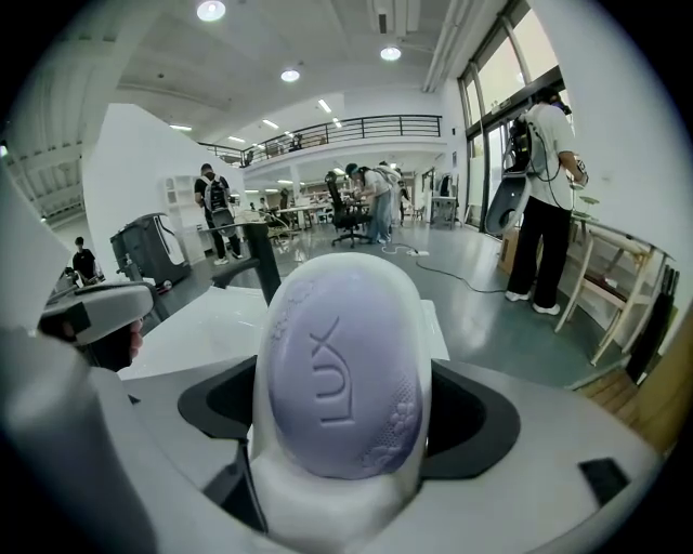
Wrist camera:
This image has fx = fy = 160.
Does the camera see the surface at (x=362, y=236) at a greater distance than the surface at (x=493, y=284)?
(1) No (2) Yes
=> 2
At what distance from the camera does the surface at (x=443, y=188) appear?
(1) 8.1 m (2) 3.9 m
=> 2
Which would the camera see as farther away: the surface at (x=468, y=328) or the surface at (x=382, y=132)?
(1) the surface at (x=382, y=132) (2) the surface at (x=468, y=328)
=> 1
What distance separates the surface at (x=455, y=168) from the camera?
(1) 3.4 m (2) 2.2 m
=> 1
Find the distance between the surface at (x=231, y=315) and the camera.
(1) 0.3 m (2) 0.6 m
=> 1
